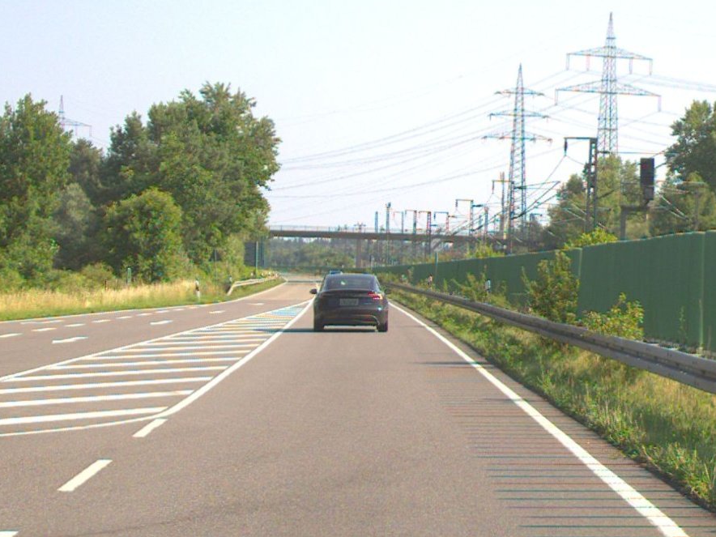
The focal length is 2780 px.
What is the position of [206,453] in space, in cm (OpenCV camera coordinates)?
(-123, 149, 2255)

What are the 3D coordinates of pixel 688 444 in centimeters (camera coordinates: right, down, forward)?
(266, 141, 2229)

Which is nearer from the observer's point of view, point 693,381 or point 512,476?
point 512,476

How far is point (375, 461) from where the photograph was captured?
2169 cm

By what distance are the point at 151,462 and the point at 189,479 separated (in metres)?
1.88

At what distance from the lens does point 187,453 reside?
22489 mm

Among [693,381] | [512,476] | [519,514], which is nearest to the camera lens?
[519,514]

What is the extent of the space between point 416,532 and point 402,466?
5.36 m

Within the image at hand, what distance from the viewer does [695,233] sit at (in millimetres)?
30980

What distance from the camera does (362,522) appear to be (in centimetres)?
1673

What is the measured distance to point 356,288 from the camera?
6701 cm

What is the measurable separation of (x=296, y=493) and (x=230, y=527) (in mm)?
2557

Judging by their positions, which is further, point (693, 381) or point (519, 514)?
point (693, 381)

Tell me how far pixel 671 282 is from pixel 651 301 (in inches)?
103

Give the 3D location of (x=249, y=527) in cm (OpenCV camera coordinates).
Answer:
(-63, 151, 1626)

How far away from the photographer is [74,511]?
17.4 metres

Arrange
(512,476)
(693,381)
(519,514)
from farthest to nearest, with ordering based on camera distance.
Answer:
(693,381) > (512,476) > (519,514)

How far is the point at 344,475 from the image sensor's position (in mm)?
20382

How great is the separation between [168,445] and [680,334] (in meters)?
10.3

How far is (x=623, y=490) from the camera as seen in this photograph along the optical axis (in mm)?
19188

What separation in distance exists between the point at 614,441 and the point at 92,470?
5.89 meters

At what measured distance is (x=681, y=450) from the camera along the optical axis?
21769mm
